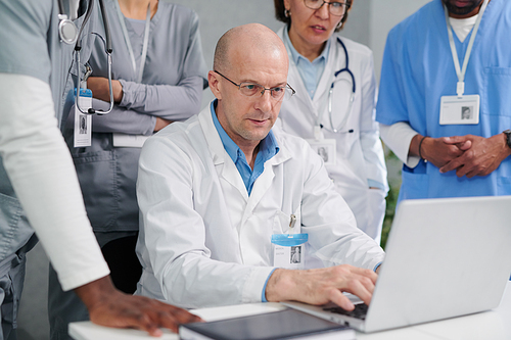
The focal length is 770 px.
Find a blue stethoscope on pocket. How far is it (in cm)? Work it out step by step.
Pixel: (331, 92)
Edges: (336, 132), (343, 43)
Apparent size = sqrt((343 - 336)**2 + (132 - 43)**2) = 89 px
Actual size ~ 22.3 cm
Depth = focal length * actual size / apparent size = 770 * 22.3 / 89 = 192.9 cm
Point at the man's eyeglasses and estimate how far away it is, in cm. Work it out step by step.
Pixel: (261, 89)
Edges: (215, 71), (292, 94)
Apparent size = sqrt((292 - 215)**2 + (94 - 71)**2) = 80 px
Actual size ~ 15.7 cm
Depth = focal length * actual size / apparent size = 770 * 15.7 / 80 = 151.1 cm
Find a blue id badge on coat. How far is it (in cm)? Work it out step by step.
Pixel: (289, 250)
Edges: (287, 269), (290, 234)
Apparent size = sqrt((290 - 287)**2 + (269 - 234)**2) = 35 px
Actual size ~ 6.6 cm
Depth = focal length * actual size / apparent size = 770 * 6.6 / 35 = 145.2 cm
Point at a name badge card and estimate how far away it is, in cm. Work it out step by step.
Pixel: (83, 119)
Edges: (82, 146), (85, 89)
Apparent size = sqrt((85 - 82)**2 + (146 - 89)**2) = 57 px
Actual size ~ 11.3 cm
Depth = focal length * actual size / apparent size = 770 * 11.3 / 57 = 152.6 cm
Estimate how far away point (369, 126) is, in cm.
197.9
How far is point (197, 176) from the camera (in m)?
1.438
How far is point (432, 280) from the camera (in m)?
1.081
